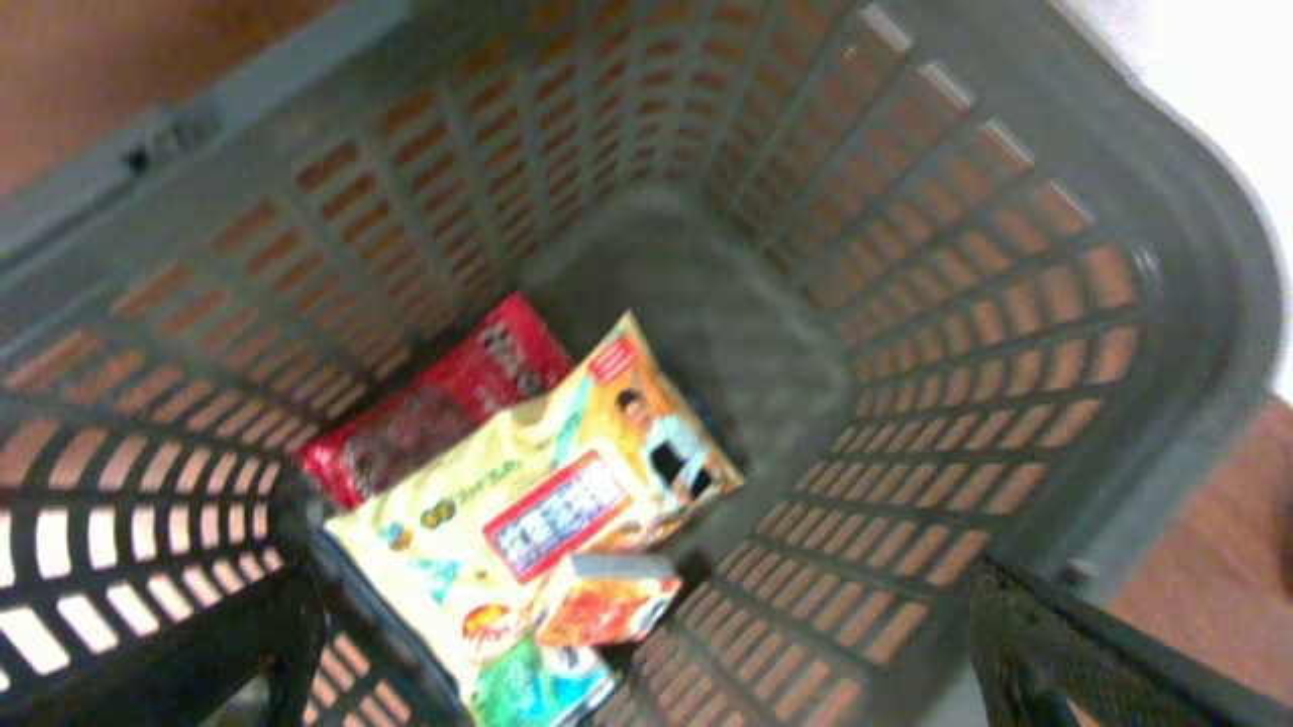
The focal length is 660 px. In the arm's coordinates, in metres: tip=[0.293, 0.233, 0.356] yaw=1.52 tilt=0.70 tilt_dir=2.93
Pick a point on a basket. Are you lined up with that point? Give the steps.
Basket: pixel (932, 253)
Going straight down, the gripper lands at: (580, 540)
Error right in the picture: about 0.177 m
Error up in the picture: about 0.149 m
Picture right, in the arm's axes = (cos(yaw), sin(yaw)) = (cos(1.52), sin(1.52)) = (0.051, 0.999)
Picture up, in the arm's axes = (-sin(yaw), cos(yaw)) = (-0.999, 0.051)
Move = error right * picture right + error up * picture up = 0.177 * (0.051, 0.999) + 0.149 * (-0.999, 0.051) = (-0.140, 0.184) m
Goal = tip + move = (0.293, 0.233) + (-0.140, 0.184) = (0.153, 0.417) m
Distance to move = sqrt((-0.140)^2 + 0.184^2) = 0.231 m
Lined up (within 0.02 m)? 0.231 >= 0.02, so no
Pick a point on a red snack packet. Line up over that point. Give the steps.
Red snack packet: pixel (510, 362)
Going straight down, the gripper lands at: (580, 540)
Error right in the picture: about -0.048 m
Error up in the picture: about 0.109 m
Picture right, in the arm's axes = (cos(yaw), sin(yaw)) = (cos(1.52), sin(1.52)) = (0.051, 0.999)
Picture up, in the arm's axes = (-sin(yaw), cos(yaw)) = (-0.999, 0.051)
Move = error right * picture right + error up * picture up = -0.048 * (0.051, 0.999) + 0.109 * (-0.999, 0.051) = (-0.111, -0.042) m
Goal = tip + move = (0.293, 0.233) + (-0.111, -0.042) = (0.182, 0.191) m
Distance to move = sqrt((-0.111)^2 + (-0.042)^2) = 0.119 m
Lined up to begin with (within 0.02 m)? 0.119 >= 0.02, so no
